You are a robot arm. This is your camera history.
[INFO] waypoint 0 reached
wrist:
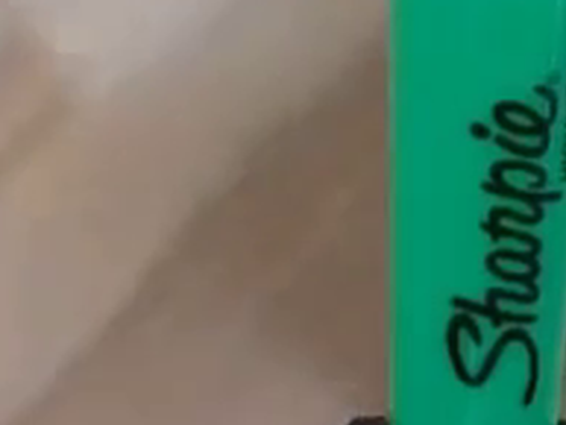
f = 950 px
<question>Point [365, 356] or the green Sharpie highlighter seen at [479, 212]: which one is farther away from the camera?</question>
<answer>Point [365, 356].</answer>
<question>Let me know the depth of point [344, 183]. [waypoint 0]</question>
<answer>11.0 centimeters.</answer>
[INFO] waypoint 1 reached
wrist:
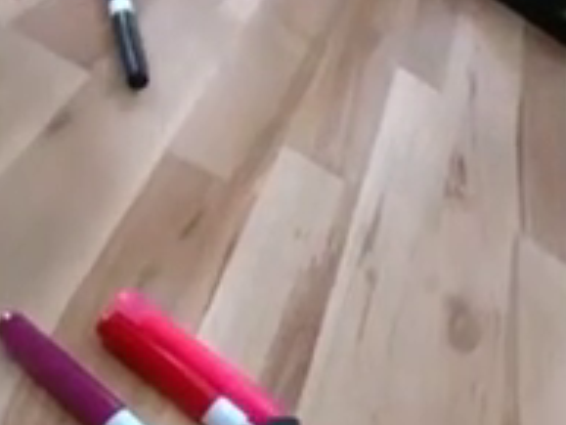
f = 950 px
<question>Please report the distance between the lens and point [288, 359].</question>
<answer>37.0 centimeters.</answer>
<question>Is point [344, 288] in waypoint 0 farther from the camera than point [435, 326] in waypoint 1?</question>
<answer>No.</answer>
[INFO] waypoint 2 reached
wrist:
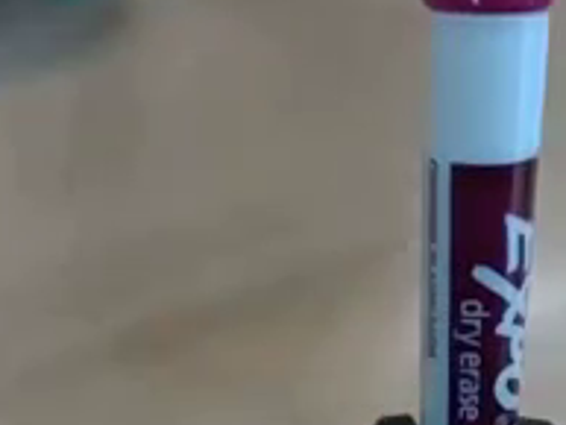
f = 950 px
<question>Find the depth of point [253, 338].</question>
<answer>20.0 centimeters.</answer>
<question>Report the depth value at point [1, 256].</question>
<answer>19.3 centimeters.</answer>
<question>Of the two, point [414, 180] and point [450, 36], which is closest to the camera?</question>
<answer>Point [450, 36].</answer>
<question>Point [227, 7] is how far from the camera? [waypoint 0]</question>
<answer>10.5 centimeters.</answer>
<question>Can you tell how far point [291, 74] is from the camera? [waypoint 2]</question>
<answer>20.1 centimeters.</answer>
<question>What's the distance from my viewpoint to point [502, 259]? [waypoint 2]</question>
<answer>8.4 centimeters.</answer>
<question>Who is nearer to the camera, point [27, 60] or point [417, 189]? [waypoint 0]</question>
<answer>Point [417, 189].</answer>
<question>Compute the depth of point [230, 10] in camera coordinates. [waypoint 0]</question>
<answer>10.5 centimeters.</answer>
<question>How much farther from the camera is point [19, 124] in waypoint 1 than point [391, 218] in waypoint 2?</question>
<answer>19.0 centimeters.</answer>
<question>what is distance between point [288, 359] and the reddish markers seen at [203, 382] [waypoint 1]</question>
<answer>5.0 centimeters.</answer>
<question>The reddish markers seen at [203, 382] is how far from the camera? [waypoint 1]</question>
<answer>32.9 centimeters.</answer>
